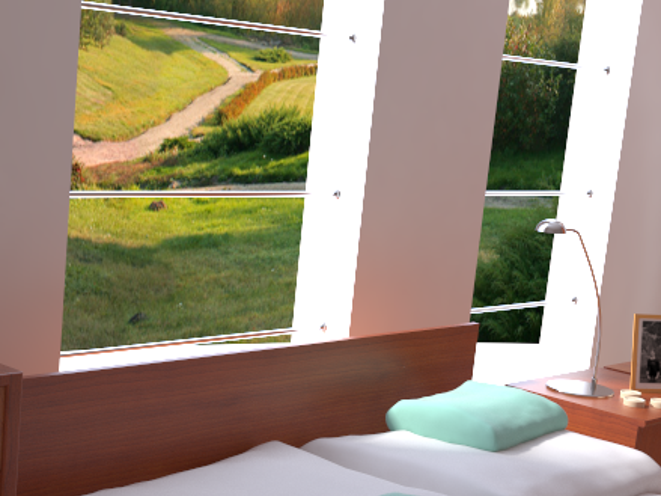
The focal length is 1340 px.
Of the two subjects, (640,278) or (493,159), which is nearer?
(640,278)

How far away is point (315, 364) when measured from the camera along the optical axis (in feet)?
9.31

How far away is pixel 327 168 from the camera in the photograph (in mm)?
3340

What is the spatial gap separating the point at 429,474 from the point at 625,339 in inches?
76.9

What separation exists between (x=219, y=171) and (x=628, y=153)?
75.0 inches

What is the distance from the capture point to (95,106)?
514cm

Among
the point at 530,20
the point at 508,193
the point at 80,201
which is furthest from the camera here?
the point at 530,20

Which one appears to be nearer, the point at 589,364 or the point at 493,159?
the point at 589,364

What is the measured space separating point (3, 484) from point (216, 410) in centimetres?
64

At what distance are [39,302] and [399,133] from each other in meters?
1.12

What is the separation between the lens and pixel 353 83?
3279 mm

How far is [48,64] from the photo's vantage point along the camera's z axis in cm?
251

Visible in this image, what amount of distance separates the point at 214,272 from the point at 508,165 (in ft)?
4.95

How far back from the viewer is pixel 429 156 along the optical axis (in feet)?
11.3

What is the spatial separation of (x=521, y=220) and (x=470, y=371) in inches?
120

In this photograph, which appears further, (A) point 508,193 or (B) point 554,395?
(A) point 508,193

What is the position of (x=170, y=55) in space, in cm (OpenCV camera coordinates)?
(-63, -75, 530)

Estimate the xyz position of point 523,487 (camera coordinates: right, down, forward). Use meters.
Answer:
(0.36, 0.45, 2.53)

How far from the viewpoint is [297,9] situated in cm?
559

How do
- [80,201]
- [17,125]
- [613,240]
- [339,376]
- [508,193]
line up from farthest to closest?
1. [80,201]
2. [613,240]
3. [508,193]
4. [339,376]
5. [17,125]

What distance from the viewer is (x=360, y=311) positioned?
333cm

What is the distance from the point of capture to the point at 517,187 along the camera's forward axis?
6.23 m

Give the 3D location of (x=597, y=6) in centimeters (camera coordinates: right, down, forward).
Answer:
(81, -73, 419)
